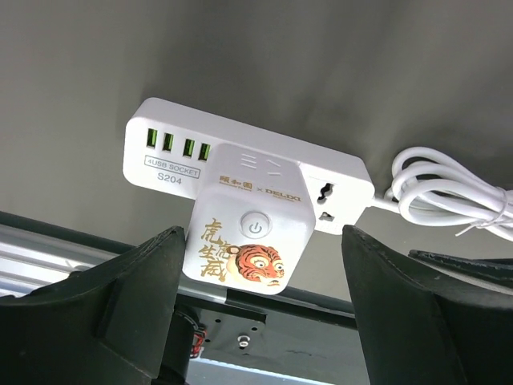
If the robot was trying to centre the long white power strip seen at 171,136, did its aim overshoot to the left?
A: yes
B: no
B
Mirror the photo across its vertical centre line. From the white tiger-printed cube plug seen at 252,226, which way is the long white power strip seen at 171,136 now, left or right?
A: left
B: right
B
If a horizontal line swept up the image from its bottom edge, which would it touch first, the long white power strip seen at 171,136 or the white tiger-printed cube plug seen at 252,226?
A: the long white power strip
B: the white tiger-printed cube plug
B
